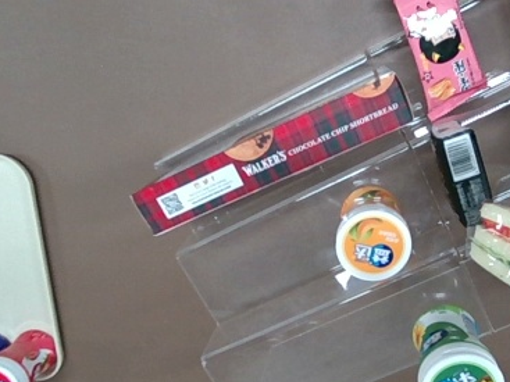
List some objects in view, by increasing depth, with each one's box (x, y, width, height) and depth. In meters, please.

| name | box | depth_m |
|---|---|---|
| white bottle orange cap | [335, 186, 78, 95] | 0.386 |
| black snack box | [431, 124, 61, 102] | 0.391 |
| red plaid cookie box | [132, 72, 281, 163] | 0.421 |

